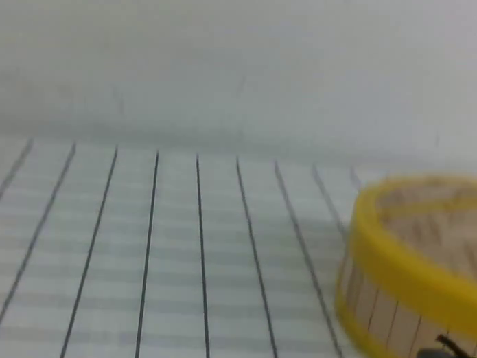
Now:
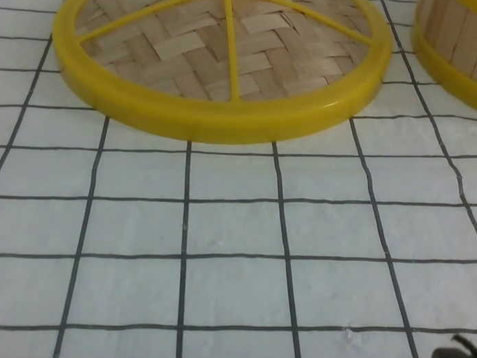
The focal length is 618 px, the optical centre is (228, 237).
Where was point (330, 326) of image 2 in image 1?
out of view
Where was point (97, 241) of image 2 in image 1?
out of view
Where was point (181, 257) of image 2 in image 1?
out of view
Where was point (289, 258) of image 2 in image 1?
out of view
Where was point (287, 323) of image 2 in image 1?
out of view
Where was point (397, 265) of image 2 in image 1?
out of view
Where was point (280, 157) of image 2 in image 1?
out of view
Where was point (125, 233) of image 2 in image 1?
out of view
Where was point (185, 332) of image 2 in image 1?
out of view
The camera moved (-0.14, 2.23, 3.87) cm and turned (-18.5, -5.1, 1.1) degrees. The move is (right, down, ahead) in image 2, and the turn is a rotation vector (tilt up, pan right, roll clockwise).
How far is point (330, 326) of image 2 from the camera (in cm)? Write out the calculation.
Match in image 1: out of view, so can't triangulate
Estimated depth ≈ 25.7 cm
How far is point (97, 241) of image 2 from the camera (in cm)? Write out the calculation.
Match in image 1: out of view, so can't triangulate
Estimated depth ≈ 28.4 cm
